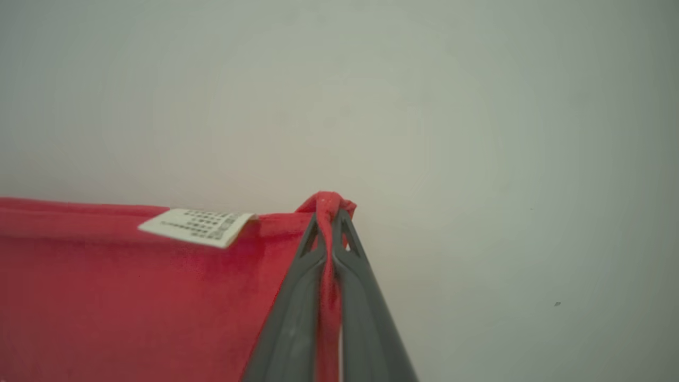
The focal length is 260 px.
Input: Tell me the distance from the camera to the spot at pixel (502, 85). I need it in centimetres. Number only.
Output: 16.6
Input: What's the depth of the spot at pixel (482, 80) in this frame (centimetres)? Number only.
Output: 16.6
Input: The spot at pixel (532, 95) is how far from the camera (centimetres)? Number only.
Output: 16.5
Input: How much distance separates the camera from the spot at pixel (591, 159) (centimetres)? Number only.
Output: 15.9
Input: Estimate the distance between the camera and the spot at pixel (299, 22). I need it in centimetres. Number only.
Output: 16.7
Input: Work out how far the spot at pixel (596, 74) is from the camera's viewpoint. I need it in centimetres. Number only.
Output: 16.1
